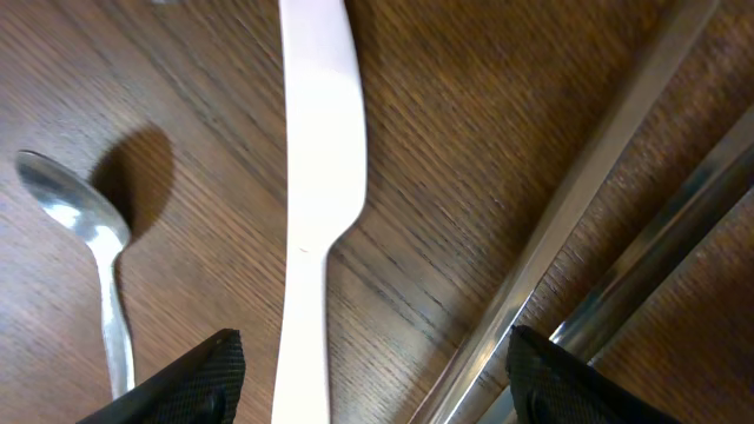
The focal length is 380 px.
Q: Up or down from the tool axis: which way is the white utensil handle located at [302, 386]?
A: down
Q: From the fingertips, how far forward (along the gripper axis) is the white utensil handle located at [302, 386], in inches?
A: 0.9 inches
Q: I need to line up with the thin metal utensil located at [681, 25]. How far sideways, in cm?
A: 7.1 centimeters right
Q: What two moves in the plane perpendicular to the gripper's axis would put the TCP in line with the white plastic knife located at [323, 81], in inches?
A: 0.5 inches left, 2.3 inches up
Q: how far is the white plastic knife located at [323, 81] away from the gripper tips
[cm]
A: 7.0 centimeters
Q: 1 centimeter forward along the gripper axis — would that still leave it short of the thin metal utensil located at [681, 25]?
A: yep
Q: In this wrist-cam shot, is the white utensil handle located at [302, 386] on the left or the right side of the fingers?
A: left
